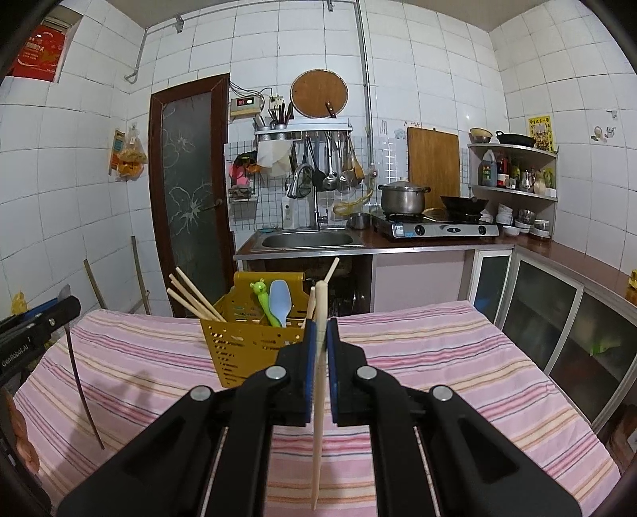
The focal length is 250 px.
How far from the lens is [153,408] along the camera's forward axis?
25.7cm

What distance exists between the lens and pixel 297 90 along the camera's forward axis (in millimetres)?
1298

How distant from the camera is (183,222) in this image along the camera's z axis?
155.7cm

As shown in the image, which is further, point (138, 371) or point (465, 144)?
point (465, 144)

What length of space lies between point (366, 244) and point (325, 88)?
42.30 inches

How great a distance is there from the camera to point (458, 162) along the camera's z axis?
4.890ft

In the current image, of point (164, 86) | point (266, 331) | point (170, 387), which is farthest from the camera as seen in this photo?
point (164, 86)

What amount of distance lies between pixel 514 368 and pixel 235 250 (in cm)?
163.9

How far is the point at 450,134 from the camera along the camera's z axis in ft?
4.70

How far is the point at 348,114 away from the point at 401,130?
1.250 feet

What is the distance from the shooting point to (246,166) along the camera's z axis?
137.7 cm

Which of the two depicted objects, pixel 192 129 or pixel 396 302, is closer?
pixel 396 302

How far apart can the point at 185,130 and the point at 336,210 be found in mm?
1218

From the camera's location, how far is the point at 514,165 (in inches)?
52.15

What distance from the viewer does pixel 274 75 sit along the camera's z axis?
126.4cm

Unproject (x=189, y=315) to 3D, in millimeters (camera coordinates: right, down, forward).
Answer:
(-1078, 454, 1793)

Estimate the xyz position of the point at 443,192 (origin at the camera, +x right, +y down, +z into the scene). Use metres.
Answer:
(0.886, -0.489, 1.544)

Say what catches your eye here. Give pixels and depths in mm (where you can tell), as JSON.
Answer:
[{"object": "pale chopstick", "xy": [319, 381]}, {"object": "light blue scoop", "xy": [279, 300], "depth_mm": 335}]
